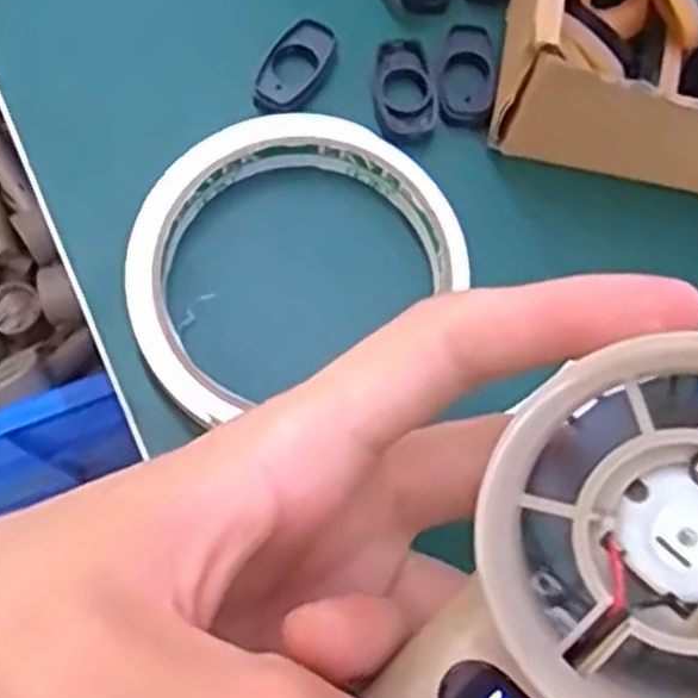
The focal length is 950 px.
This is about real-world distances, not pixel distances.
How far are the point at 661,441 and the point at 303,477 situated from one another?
0.06 meters

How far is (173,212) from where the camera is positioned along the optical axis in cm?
26.1

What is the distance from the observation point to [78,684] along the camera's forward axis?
0.14 m

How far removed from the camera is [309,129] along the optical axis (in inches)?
10.48

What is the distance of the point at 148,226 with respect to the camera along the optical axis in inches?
10.18

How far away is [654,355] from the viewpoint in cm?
13.7

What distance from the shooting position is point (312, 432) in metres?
0.17

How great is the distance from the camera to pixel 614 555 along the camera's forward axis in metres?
0.15

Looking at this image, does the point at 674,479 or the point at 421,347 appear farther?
the point at 421,347

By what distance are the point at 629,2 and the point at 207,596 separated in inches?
8.65

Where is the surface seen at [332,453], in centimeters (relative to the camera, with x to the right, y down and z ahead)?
(-0.3, 1.8, 16.9)

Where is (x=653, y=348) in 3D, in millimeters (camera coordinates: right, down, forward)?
(43, 0, 137)

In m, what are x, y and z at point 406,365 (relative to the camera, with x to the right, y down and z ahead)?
(0.010, 0.003, 0.172)

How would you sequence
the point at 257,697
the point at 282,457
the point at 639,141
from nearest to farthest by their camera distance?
the point at 257,697 → the point at 282,457 → the point at 639,141

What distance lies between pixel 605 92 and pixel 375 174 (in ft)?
0.23

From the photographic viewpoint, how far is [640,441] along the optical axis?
0.463 feet

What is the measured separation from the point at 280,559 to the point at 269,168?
0.14 meters

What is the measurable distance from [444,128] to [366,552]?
0.15 m

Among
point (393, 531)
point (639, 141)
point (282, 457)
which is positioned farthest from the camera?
point (639, 141)

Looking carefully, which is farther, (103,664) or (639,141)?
(639,141)

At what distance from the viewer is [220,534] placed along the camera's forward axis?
6.34 inches

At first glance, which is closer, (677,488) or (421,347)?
(677,488)
